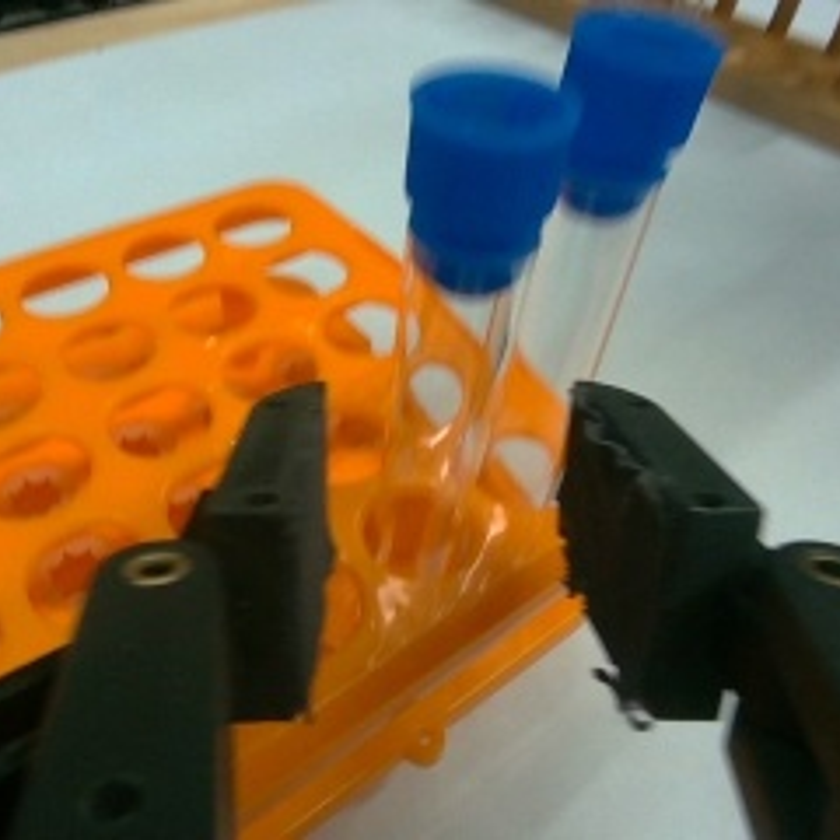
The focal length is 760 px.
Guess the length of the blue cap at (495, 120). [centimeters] about 2.2 cm
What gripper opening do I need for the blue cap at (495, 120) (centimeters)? about 1.5 cm
